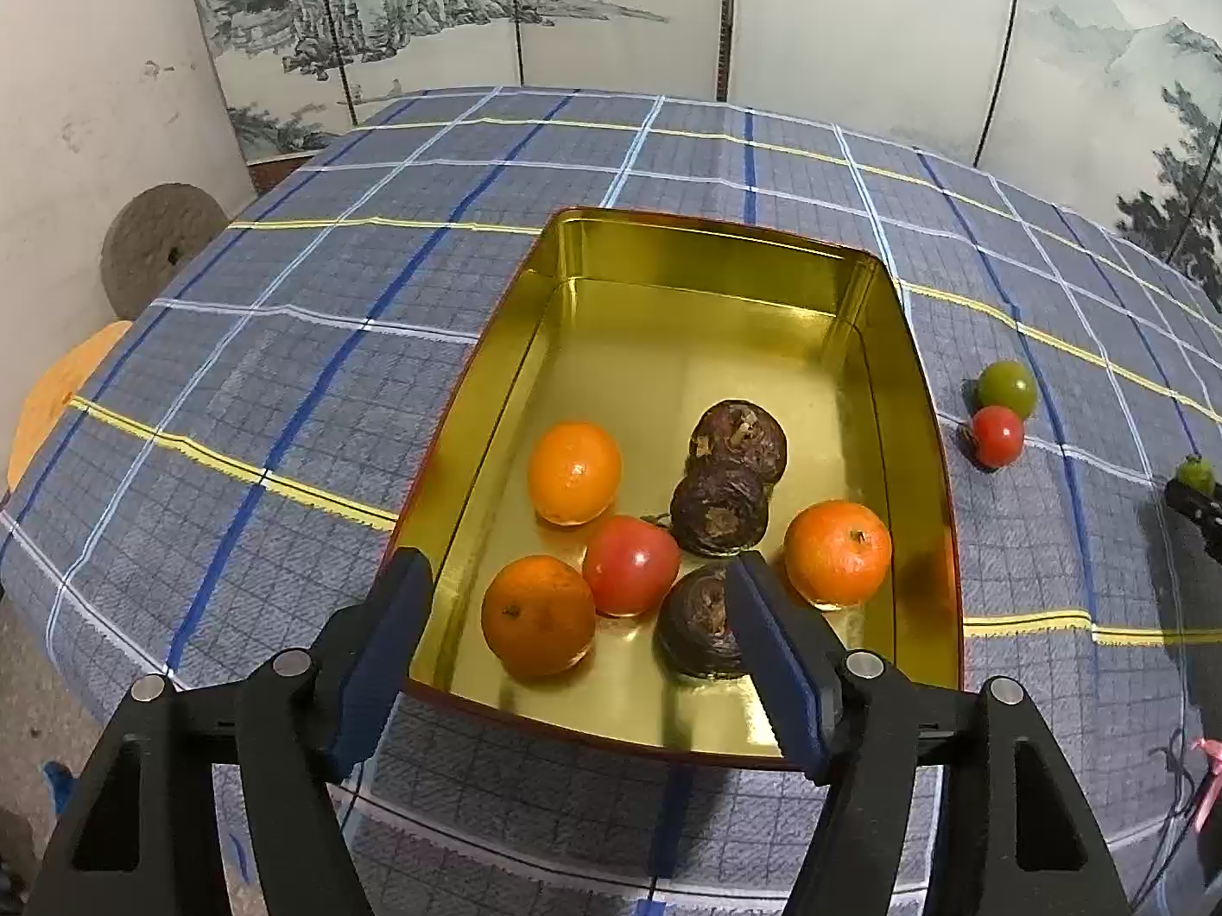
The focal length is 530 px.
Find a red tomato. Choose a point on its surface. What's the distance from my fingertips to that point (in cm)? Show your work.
Where the fingertips would meet: pixel (573, 554), depth ≈ 13.1 cm
Red tomato: pixel (633, 559), depth ≈ 16.5 cm
Ahead = object depth − fingertip depth = 16.5 − 13.1 = 3.4 cm
Right of the fingertips ≈ 1.9 cm
Down from the fingertips ≈ 1.1 cm
Straight-line distance = √(ahead² + right² + down²) = √(3.4² + 1.9² + 1.1²) = 4.0 cm
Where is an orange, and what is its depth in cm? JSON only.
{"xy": [537, 606], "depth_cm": 15.0}
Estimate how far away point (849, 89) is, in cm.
68.7
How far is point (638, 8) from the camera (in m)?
0.745
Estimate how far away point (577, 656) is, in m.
0.151
